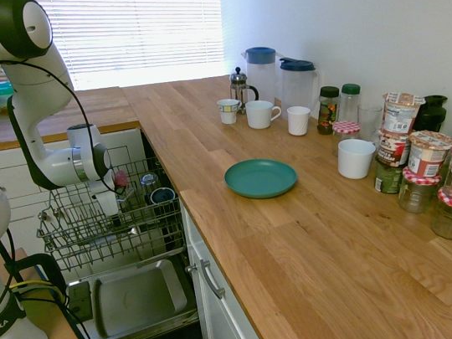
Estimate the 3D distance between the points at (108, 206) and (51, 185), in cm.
16.0
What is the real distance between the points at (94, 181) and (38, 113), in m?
0.270
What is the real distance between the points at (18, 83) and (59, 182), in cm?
26.1
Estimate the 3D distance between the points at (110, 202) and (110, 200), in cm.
0.6
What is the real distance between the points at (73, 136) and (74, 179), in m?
0.124
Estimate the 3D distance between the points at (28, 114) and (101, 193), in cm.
29.4
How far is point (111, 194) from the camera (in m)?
0.943
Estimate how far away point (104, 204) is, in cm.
94.1
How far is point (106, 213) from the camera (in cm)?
95.6
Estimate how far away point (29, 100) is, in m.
0.675
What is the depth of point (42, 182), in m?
0.811
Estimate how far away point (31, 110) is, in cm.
69.2
